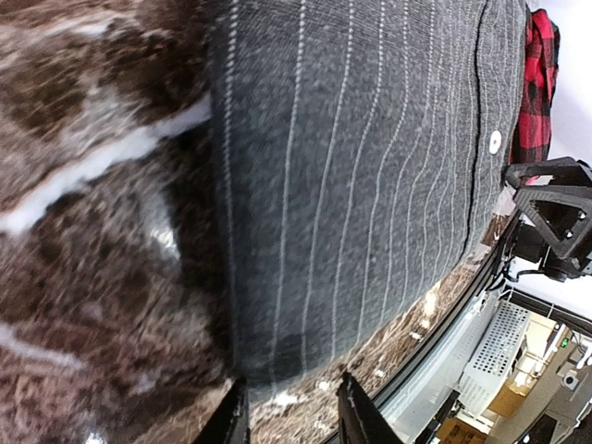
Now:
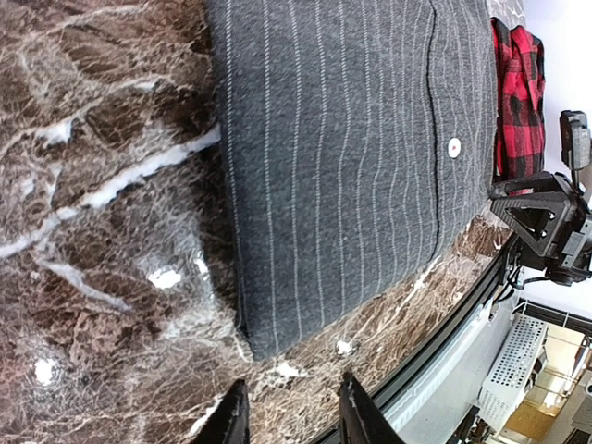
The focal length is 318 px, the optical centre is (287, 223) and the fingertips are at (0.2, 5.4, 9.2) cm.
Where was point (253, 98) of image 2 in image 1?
[276, 55]
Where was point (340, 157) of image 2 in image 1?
[385, 154]
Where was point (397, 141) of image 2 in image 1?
[446, 133]
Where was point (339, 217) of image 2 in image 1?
[370, 233]
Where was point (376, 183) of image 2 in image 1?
[415, 185]
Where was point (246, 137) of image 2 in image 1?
[257, 124]
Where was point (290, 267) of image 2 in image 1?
[301, 302]
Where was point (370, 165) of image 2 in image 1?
[415, 163]
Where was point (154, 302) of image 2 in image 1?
[117, 354]
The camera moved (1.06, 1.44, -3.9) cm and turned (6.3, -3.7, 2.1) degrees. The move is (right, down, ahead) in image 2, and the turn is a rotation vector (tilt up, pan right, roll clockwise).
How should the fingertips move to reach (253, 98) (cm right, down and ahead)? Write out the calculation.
Same point in image 1: (276, 55)
Lens distortion: significant, but it mostly cancels in the depth
Without the rotation = (276, 55) rotated by (-6.3, 3.7, -2.1) degrees = (291, 98)
Shift in x = 291 - 253 = 38 px
Pixels from centre = 291 - 287 = 4 px
Depth = (focal length * move right - pixels from centre * move ahead) / shift = (318 * 1.06 - 4 * (-3.9)) / 38 = (337.08 - (-15.6)) / 38 = 352.68 / 38 = 9.3 cm
Right of the camera ≈ -1.1 cm
Down from the camera ≈ -3.9 cm
From the fingertips = (right, down, depth) - fingertips = (-1.1, -3.9, 9.3) - (0.2, 5.4, 9.2) = (-1.3, -9.3, 0.1) cm
Between the fingers? no
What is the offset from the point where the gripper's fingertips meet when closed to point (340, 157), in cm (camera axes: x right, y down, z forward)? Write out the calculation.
Same point in image 1: (385, 154)
Lens distortion: small
Without the rotation = (385, 154) rotated by (-6.3, 3.7, -2.1) degrees = (404, 185)
Shift in x = 404 - 340 = 64 px
Pixels from centre = 404 - 287 = 117 px
Depth = (focal length * move right - pixels from centre * move ahead) / shift = (318 * 1.06 - 117 * (-3.9)) / 64 = (337.08 - (-456.3)) / 64 = 793.38 / 64 = 12.4 cm
Right of the camera = (x - centre x) * depth / focal length = (340 - 287) * 12.4 / 318 = 2.1 cm
Down from the camera = (y - centre y) * depth / focal length = (157 - 223) * 12.4 / 318 = -2.6 cm
From the fingertips = (right, down, depth) - fingertips = (2.1, -2.6, 12.4) - (0.2, 5.4, 9.2) = (1.9, -8.0, 3.2) cm
Between the fingers? no
